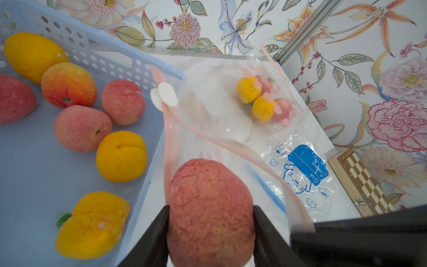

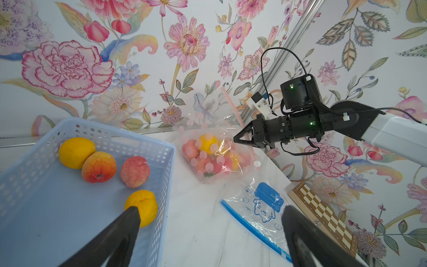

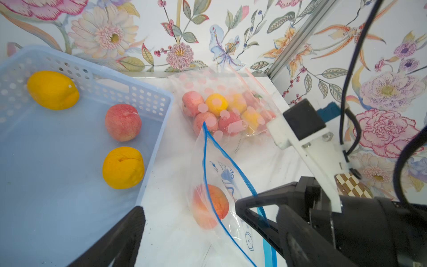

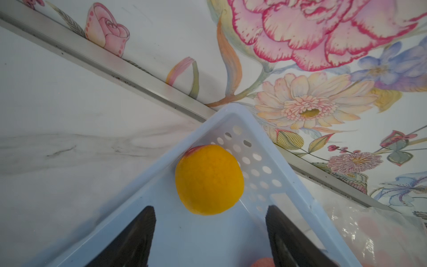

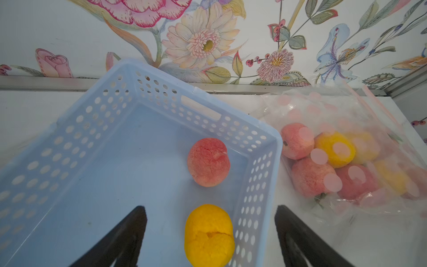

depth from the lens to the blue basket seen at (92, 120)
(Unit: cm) 19.6cm
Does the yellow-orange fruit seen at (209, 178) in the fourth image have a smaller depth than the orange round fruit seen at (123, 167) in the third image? yes
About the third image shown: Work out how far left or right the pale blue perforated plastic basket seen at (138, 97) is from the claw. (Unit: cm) left by 15.6cm
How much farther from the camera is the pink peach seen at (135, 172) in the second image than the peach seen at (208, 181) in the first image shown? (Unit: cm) 26.2cm
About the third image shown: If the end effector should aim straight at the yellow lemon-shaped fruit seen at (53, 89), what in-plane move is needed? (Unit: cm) left by 26.9cm, up by 3.1cm
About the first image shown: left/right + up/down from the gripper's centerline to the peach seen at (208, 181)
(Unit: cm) left by 0.2cm, up by 2.9cm
